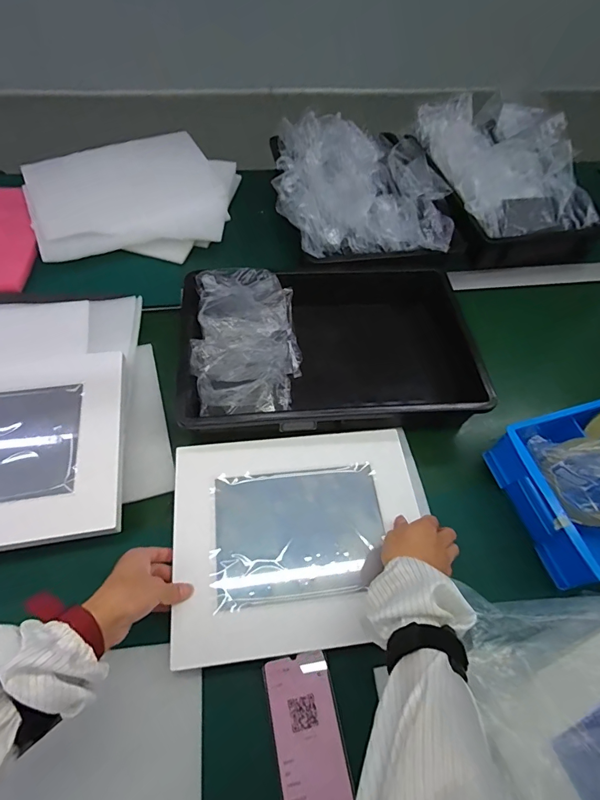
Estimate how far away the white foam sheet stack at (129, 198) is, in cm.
82.7
